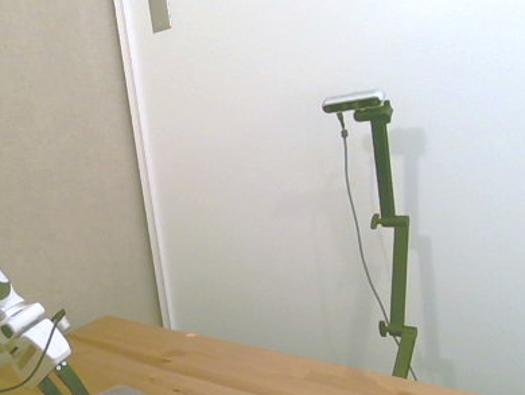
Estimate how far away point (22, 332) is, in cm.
84.2
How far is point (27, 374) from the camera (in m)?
0.943
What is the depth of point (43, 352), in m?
0.842
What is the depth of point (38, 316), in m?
0.863
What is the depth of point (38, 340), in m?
0.833
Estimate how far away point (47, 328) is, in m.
0.849
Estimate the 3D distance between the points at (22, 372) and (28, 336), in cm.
15.7
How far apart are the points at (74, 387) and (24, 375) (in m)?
0.138
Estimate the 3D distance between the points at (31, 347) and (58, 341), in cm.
6.1
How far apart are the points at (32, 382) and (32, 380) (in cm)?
0.6
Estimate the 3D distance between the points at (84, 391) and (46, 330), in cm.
12.1
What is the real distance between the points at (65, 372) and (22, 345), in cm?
9.0
